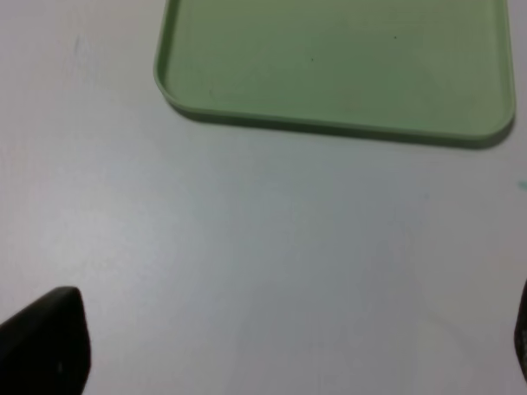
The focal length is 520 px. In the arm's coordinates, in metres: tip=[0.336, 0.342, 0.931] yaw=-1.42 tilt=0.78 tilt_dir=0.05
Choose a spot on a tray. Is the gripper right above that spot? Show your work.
Tray: at (337, 126)
Where the gripper would land: (253, 365)
Offset right in the image ≈ 0.058 m
Offset up in the image ≈ 0.159 m
Image right, in the arm's axes = (cos(yaw), sin(yaw)) = (cos(-1.42), sin(-1.42)) = (0.150, -0.989)
Image up, in the arm's axes = (-sin(yaw), cos(yaw)) = (0.989, 0.150)
Move = offset right × image right + offset up × image up = 0.058 × (0.150, -0.989) + 0.159 × (0.989, 0.150) = (0.166, -0.034) m
Goal = tip + move = (0.336, 0.342) + (0.166, -0.034) = (0.502, 0.308) m
Distance to move = √(0.166² + (-0.034)²) = 0.169 m
Lined up (within 0.02 m)? 0.169 ≥ 0.02, so no
